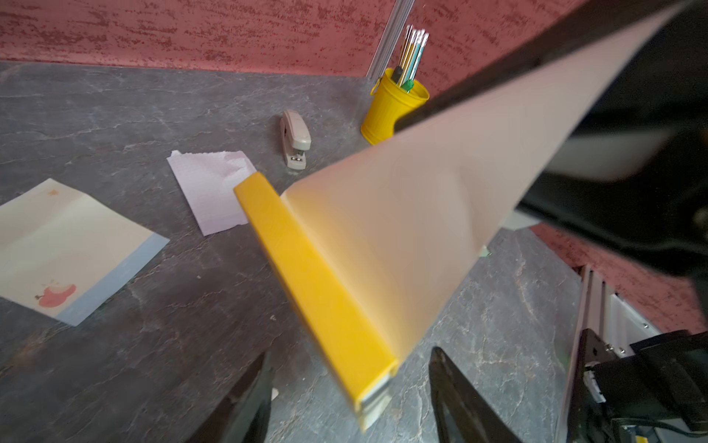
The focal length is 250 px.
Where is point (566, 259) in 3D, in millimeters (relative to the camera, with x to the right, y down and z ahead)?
(512, 88, 590)

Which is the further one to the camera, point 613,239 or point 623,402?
point 623,402

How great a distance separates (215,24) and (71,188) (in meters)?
0.352

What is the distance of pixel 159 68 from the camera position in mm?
398

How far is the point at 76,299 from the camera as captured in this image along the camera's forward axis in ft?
0.636

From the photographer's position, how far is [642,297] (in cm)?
52.1

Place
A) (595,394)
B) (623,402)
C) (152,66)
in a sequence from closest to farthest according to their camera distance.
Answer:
(623,402) < (595,394) < (152,66)

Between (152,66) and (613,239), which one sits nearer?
(613,239)

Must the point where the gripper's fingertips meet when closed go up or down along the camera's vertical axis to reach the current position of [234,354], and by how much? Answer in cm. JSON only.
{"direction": "down", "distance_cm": 5.8}

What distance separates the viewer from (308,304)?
0.249ft

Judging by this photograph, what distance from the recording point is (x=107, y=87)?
336 millimetres

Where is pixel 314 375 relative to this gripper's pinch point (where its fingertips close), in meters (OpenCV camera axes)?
(-0.034, 0.084, 0.133)

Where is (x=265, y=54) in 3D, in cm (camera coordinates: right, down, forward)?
(-18.1, -32.9, 52.7)

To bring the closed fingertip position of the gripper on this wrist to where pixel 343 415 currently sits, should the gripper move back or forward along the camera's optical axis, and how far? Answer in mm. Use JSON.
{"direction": "forward", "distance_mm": 124}

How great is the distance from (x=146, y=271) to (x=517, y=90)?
28.9 cm

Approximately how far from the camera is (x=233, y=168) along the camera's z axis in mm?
330

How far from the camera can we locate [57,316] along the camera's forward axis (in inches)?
7.18

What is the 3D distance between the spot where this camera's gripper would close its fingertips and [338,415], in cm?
16.4

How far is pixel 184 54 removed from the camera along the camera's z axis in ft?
1.439

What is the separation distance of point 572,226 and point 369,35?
77.1 cm

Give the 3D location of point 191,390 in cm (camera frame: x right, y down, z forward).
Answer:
(-12.2, 12.3, 19.1)

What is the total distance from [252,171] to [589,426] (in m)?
0.512

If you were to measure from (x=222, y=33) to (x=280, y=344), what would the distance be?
0.507m

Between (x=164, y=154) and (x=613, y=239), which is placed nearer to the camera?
(x=613, y=239)

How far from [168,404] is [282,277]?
0.601 feet

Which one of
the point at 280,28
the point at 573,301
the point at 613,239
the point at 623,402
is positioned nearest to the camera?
the point at 613,239

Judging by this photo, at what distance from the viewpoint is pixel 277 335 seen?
9.30 inches
